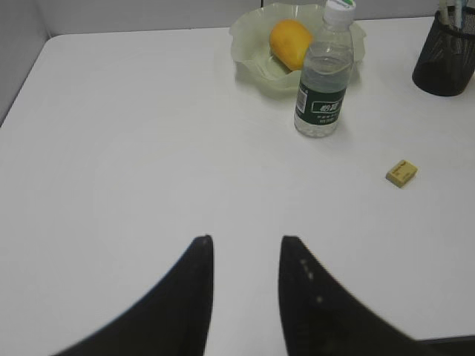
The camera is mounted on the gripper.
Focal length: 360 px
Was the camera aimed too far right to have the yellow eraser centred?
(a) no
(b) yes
a
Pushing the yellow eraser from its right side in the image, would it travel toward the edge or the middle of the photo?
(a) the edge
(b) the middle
b
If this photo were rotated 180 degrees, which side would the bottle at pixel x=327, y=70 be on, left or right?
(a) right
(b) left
b
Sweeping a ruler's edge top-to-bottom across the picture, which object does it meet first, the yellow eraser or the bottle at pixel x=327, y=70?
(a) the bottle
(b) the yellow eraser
a
